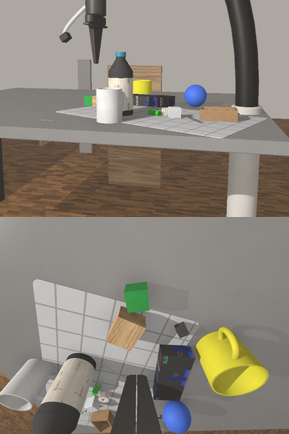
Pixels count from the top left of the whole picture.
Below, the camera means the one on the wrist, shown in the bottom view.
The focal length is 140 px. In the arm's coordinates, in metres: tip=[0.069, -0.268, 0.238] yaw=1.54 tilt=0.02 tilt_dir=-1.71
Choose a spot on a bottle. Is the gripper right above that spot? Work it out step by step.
Bottle: pixel (65, 397)
Where the gripper would land: (139, 304)
Offset right in the picture ≈ -0.119 m
Offset up in the picture ≈ -0.126 m
Picture right, in the arm's axes = (cos(yaw), sin(yaw)) = (cos(1.54), sin(1.54)) = (0.031, 1.000)
Picture up, in the arm's axes = (-sin(yaw), cos(yaw)) = (-1.000, 0.031)
Move = offset right × picture right + offset up × picture up = -0.119 × (0.031, 1.000) + (-0.126) × (-1.000, 0.031) = (0.122, -0.123) m
Target = tip + move = (0.069, -0.268) + (0.122, -0.123) = (0.191, -0.391) m
Length of the move = √(0.122² + (-0.123)²) = 0.173 m
Lined up (within 0.02 m)? 0.173 ≥ 0.02, so no
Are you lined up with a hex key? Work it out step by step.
Hex key: pixel (112, 370)
Where the gripper would land: (139, 304)
Offset right in the picture ≈ -0.063 m
Offset up in the picture ≈ -0.179 m
Picture right, in the arm's axes = (cos(yaw), sin(yaw)) = (cos(1.54), sin(1.54)) = (0.031, 1.000)
Picture up, in the arm's axes = (-sin(yaw), cos(yaw)) = (-1.000, 0.031)
Move = offset right × picture right + offset up × picture up = -0.063 × (0.031, 1.000) + (-0.179) × (-1.000, 0.031) = (0.177, -0.069) m
Target = tip + move = (0.069, -0.268) + (0.177, -0.069) = (0.246, -0.337) m
Length of the move = √(0.177² + (-0.069)²) = 0.190 m
Lined up (within 0.02 m)? 0.190 ≥ 0.02, so no
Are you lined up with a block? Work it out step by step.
Block: pixel (126, 329)
Where the gripper would land: (139, 304)
Offset right in the picture ≈ -0.019 m
Offset up in the picture ≈ -0.027 m
Picture right, in the arm's axes = (cos(yaw), sin(yaw)) = (cos(1.54), sin(1.54)) = (0.031, 1.000)
Picture up, in the arm's axes = (-sin(yaw), cos(yaw)) = (-1.000, 0.031)
Move = offset right × picture right + offset up × picture up = -0.019 × (0.031, 1.000) + (-0.027) × (-1.000, 0.031) = (0.026, -0.020) m
Target = tip + move = (0.069, -0.268) + (0.026, -0.020) = (0.095, -0.288) m
Length of the move = √(0.026² + (-0.020)²) = 0.033 m
Lined up (within 0.02 m)? 0.033 ≥ 0.02, so no
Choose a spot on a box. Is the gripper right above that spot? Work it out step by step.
Box: pixel (172, 371)
Where the gripper would land: (139, 304)
Offset right in the picture ≈ 0.072 m
Offset up in the picture ≈ -0.133 m
Picture right, in the arm's axes = (cos(yaw), sin(yaw)) = (cos(1.54), sin(1.54)) = (0.031, 1.000)
Picture up, in the arm's axes = (-sin(yaw), cos(yaw)) = (-1.000, 0.031)
Move = offset right × picture right + offset up × picture up = 0.072 × (0.031, 1.000) + (-0.133) × (-1.000, 0.031) = (0.135, 0.068) m
Target = tip + move = (0.069, -0.268) + (0.135, 0.068) = (0.204, -0.200) m
Length of the move = √(0.135² + 0.068²) = 0.151 m
Lined up (within 0.02 m)? 0.151 ≥ 0.02, so no
